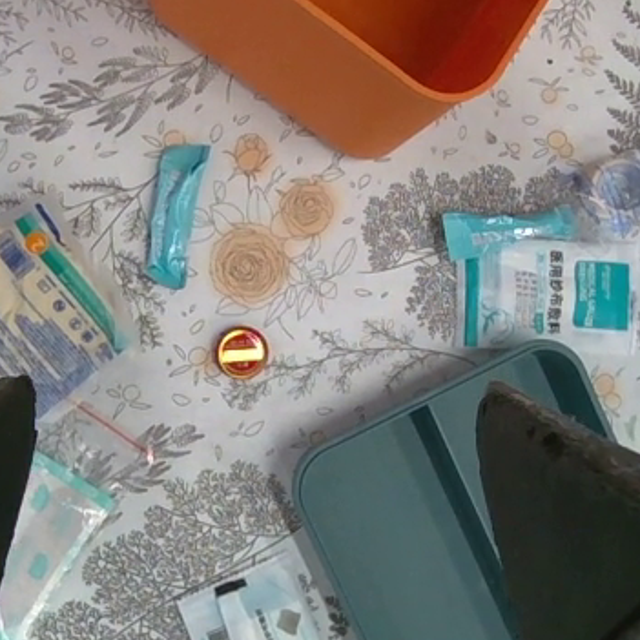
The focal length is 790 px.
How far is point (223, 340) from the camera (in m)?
0.382
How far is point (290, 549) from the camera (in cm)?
38.8
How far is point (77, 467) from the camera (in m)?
0.377
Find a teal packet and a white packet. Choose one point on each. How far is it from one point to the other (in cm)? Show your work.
Teal packet: pixel (185, 159), depth ≈ 38.5 cm
White packet: pixel (549, 287), depth ≈ 41.0 cm
Offset across the image ≈ 19.8 cm
Depth offset = 41.0 - 38.5 = 2.5 cm
Total distance = √(offset across the image² + depth offset²) = √(19.8² + 2.5²) = 20.0 cm
